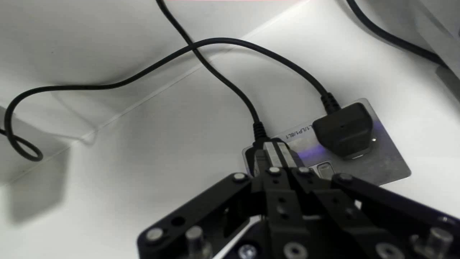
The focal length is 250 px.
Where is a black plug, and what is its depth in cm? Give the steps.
Position in the image: (342, 128)
Endpoints: (333, 153), (357, 102)
Apparent size = sqrt((357 - 333)**2 + (153 - 102)**2) = 56 px
True size ~ 5.2 cm
Depth = focal length * true size / apparent size = 250 * 5.2 / 56 = 23.2 cm
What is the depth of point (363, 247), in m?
0.07
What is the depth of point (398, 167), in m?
0.22
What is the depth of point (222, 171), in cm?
30.9
